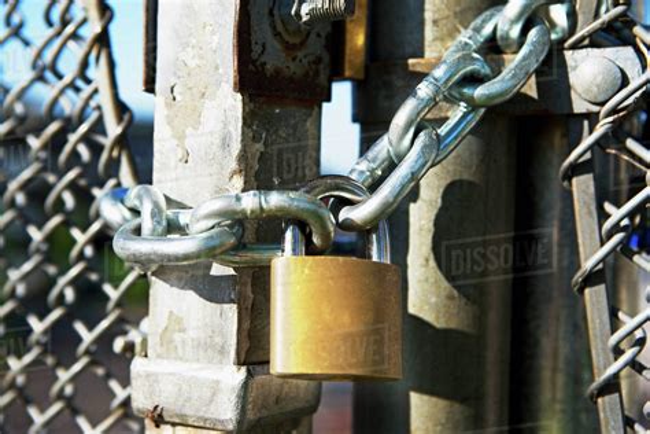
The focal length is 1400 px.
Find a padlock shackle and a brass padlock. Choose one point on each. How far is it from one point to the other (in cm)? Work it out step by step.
Padlock shackle: pixel (347, 194), depth ~ 54.8 cm
Brass padlock: pixel (336, 305), depth ~ 53.3 cm
Offset in the image plane ~ 4.3 cm
Depth offset = 54.8 - 53.3 = 1.5 cm
Distance = sqrt(offset in the image plane**2 + depth offset**2) = sqrt(4.3**2 + 1.5**2) = 4.6 cm
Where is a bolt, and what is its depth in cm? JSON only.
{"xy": [597, 80], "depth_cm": 58.6}
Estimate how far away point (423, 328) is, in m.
0.606
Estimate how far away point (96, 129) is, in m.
0.741
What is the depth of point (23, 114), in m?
0.791
